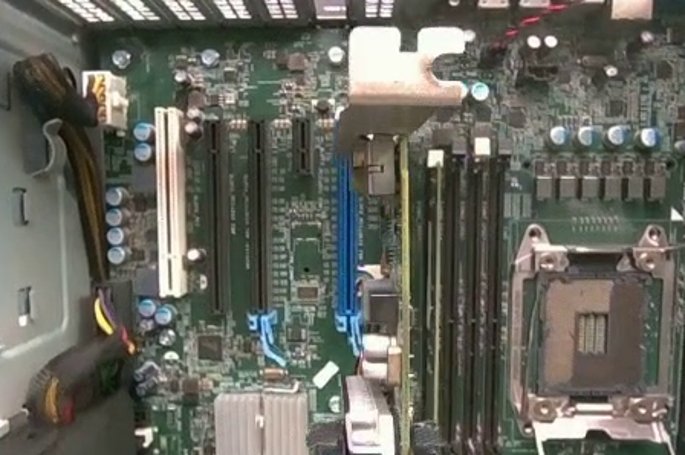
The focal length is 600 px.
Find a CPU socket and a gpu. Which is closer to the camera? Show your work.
CPU socket: pixel (594, 329), depth ≈ 28.4 cm
Gpu: pixel (375, 452), depth ≈ 12.8 cm
Comparison: 12.8 < 28.4
Closer: gpu
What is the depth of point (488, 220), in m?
0.280
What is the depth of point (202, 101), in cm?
27.8
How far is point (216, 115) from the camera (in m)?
0.280
